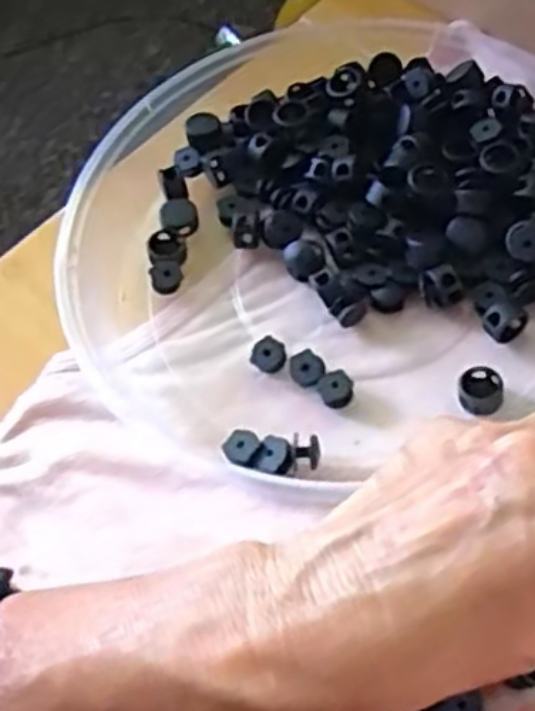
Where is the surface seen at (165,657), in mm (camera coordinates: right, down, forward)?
(-25, 77, 248)

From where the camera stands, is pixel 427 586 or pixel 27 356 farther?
pixel 27 356

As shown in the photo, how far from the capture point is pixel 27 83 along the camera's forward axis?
50.56 inches

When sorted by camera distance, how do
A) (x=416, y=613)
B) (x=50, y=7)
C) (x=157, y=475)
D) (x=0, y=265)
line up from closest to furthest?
1. (x=416, y=613)
2. (x=157, y=475)
3. (x=0, y=265)
4. (x=50, y=7)

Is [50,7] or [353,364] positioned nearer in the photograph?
[353,364]

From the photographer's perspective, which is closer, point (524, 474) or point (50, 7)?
point (524, 474)

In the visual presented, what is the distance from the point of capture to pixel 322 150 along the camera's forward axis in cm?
39.8

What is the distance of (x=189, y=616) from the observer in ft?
0.831

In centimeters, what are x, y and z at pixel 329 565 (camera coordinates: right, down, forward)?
(1.7, 5.5, 24.7)

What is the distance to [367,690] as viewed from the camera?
0.235 metres

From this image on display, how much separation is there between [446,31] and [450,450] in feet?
0.827

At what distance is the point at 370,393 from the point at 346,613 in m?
0.134

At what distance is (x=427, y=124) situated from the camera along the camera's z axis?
15.46 inches

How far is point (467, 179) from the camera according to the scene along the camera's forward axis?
1.208ft

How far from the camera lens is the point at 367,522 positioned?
0.252m

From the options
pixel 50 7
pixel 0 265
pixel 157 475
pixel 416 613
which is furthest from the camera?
pixel 50 7

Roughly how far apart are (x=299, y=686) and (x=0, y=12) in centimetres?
125.0

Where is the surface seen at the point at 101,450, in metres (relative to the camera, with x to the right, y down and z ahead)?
(-0.063, 0.035, 0.364)

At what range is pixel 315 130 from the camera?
0.402 m

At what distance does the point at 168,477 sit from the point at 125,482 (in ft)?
0.052

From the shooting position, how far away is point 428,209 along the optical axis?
37.4 cm

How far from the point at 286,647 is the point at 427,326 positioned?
6.60 inches

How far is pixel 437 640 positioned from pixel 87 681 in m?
0.093
